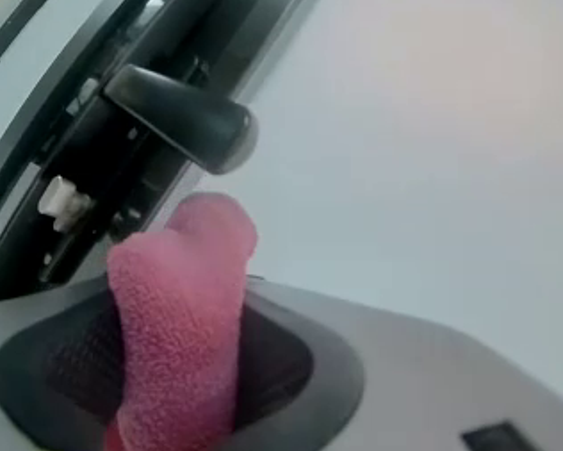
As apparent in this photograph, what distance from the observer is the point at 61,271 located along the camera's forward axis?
152 millimetres

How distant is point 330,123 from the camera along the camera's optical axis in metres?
0.15

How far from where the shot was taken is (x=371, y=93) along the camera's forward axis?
145 mm

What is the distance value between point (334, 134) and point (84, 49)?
19.2 cm

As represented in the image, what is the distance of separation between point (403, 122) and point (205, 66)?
129 millimetres

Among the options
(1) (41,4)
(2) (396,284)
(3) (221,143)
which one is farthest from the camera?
(1) (41,4)

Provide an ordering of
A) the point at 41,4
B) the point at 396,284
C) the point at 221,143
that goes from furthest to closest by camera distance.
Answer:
the point at 41,4, the point at 396,284, the point at 221,143

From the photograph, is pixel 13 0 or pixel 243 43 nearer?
pixel 243 43

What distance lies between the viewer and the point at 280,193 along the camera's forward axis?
0.15m

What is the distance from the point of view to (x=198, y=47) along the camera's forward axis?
0.16 meters

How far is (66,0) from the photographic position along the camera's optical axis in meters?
0.52

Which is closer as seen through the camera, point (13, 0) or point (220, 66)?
point (220, 66)

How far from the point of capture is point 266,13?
0.508 feet

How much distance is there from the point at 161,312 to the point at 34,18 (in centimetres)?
160.2

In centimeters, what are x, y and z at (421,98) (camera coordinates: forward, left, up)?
(13.9, -8.0, 6.2)

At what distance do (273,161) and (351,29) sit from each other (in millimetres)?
106

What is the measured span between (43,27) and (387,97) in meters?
1.15

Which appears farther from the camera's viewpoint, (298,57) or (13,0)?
(13,0)

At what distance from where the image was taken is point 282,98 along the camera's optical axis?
0.15m

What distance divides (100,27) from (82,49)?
0.02 metres

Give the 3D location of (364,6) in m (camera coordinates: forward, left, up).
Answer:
(0.154, -0.071, 0.143)

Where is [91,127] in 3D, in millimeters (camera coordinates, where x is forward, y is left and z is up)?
(139, 124, 60)

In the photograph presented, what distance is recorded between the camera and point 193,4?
0.487 ft
